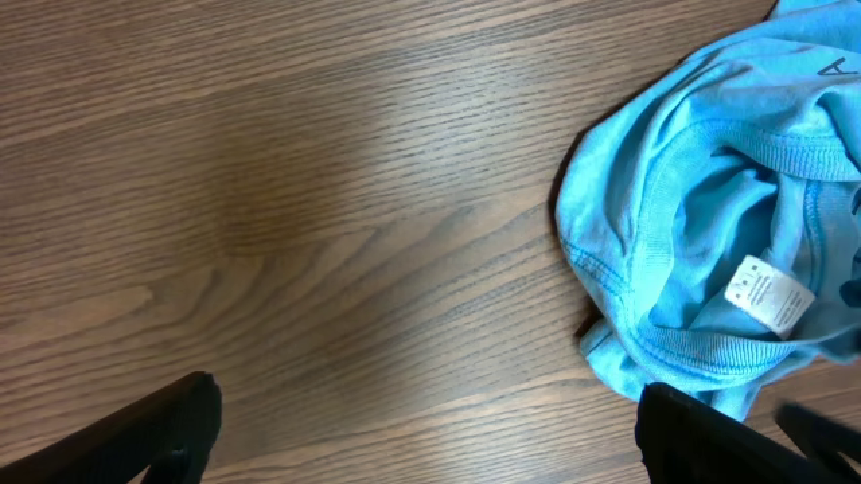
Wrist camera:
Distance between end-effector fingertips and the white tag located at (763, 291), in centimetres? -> 24.0 centimetres
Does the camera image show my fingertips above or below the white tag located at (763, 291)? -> below
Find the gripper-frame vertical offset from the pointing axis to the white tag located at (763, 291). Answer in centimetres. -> down: 5.9 centimetres
